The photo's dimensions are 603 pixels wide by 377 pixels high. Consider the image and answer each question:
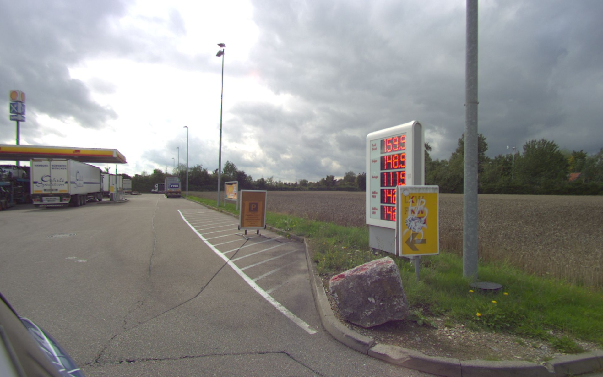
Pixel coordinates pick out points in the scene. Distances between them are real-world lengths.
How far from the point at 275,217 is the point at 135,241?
6.29 m

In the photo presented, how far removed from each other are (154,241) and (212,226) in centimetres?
393

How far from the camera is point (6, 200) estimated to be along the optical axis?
26251 mm

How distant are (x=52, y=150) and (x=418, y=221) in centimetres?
3862

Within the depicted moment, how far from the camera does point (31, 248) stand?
792 centimetres

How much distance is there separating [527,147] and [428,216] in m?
64.9

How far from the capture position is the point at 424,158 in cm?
570

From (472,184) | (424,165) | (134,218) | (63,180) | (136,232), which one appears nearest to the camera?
(472,184)

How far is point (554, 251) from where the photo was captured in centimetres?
610

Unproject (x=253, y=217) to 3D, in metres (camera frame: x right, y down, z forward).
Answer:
(-1.39, 0.95, 10.16)

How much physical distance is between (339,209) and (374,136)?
24.3 feet

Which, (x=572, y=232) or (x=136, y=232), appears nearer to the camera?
(x=572, y=232)

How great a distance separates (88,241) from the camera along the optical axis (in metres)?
9.02

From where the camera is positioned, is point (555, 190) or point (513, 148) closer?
point (555, 190)

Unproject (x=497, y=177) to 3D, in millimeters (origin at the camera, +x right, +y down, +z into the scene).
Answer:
(39280, -1877, 61488)

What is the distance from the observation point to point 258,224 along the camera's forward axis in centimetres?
1025

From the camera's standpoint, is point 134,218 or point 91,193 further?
point 91,193

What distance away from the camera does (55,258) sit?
6908 millimetres

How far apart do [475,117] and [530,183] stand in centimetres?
6271

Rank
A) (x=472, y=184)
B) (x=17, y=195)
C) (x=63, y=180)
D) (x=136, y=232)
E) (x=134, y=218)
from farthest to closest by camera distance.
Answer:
(x=17, y=195) → (x=63, y=180) → (x=134, y=218) → (x=136, y=232) → (x=472, y=184)

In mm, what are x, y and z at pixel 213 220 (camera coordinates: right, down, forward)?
(-4239, 1637, 15883)

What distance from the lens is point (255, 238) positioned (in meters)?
9.78

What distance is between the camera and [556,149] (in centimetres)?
5308
